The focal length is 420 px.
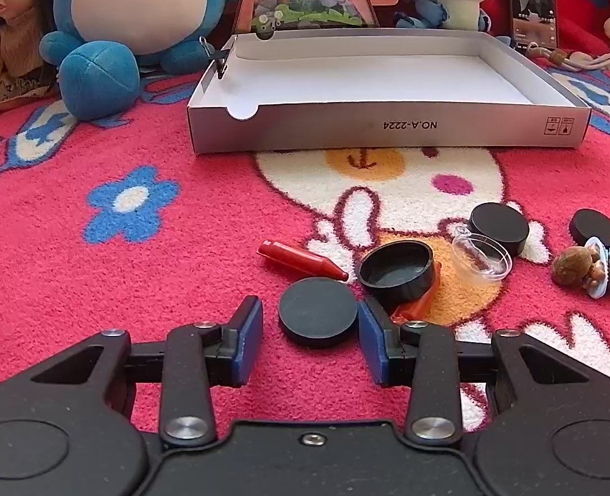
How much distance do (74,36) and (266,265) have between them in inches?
14.10

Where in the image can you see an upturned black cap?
(397, 272)

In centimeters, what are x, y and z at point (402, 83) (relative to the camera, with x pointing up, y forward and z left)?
(15.6, 37.3, -9.3)

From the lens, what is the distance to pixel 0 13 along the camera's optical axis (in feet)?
1.107

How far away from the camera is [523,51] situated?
48.5 cm

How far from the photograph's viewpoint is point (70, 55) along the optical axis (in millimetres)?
309

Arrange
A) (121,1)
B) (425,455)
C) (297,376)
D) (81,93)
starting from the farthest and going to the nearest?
(121,1) > (81,93) > (297,376) > (425,455)

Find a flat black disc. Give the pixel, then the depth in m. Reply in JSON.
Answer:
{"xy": [319, 311], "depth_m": 0.170}

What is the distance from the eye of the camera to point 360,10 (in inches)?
16.50

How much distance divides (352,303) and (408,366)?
7.1 cm

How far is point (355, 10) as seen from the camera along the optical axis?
0.424 metres

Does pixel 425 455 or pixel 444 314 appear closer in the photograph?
pixel 425 455

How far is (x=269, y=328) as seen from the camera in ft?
0.575

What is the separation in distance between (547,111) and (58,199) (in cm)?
35.1

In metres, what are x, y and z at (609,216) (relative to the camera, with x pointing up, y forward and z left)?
(0.015, 0.221, -0.197)

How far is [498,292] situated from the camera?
0.183 metres

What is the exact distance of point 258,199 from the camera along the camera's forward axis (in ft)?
0.797

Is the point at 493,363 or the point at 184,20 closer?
the point at 493,363

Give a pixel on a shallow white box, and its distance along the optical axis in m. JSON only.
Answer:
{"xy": [389, 125], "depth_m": 0.267}

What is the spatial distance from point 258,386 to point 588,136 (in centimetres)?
33.6

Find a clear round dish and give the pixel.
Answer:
(482, 258)

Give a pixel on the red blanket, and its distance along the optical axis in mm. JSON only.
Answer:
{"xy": [90, 300], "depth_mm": 186}
